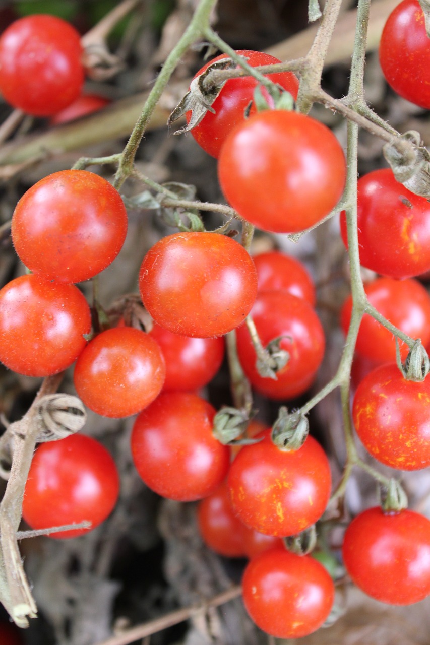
nearer of the red tomato @ (x=282, y=170) and the yellow speckled tomato @ (x=280, y=486) - the red tomato
width of the red tomato @ (x=282, y=170) in scene - 2.2 centimeters
true width of the yellow speckled tomato @ (x=280, y=486) - 2.3 centimeters
the tomato calyx @ (x=200, y=97) longest dimension - 1.9 centimeters
